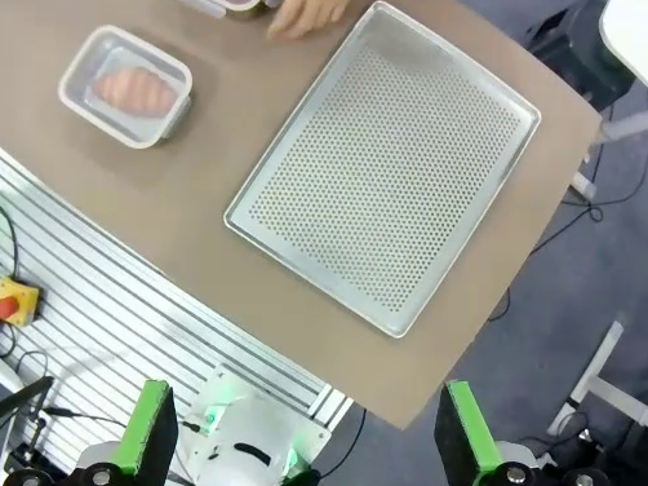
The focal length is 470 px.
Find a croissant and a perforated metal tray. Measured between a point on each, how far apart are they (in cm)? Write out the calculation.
Croissant: pixel (136, 91), depth ≈ 61.0 cm
Perforated metal tray: pixel (390, 160), depth ≈ 64.5 cm
Gap across the image ≈ 37.7 cm
Depth gap = 64.5 − 61.0 = 3.5 cm
Straight-line distance = √(gap across the image² + depth gap²) = √(37.7² + 3.5²) = 37.9 cm
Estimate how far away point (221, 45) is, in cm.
63.8
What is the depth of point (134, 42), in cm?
58.7
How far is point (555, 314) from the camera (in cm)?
154.2
